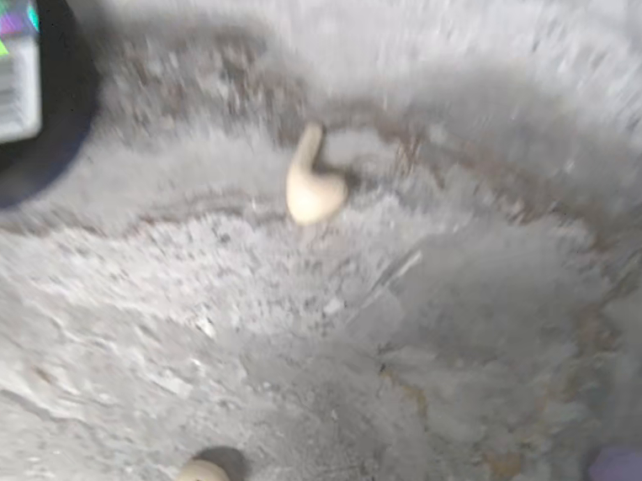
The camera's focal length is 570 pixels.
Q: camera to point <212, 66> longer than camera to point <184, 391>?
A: yes
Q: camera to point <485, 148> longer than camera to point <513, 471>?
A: yes
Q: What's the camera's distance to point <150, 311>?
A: The photo places point <150, 311> at a depth of 0.177 m.
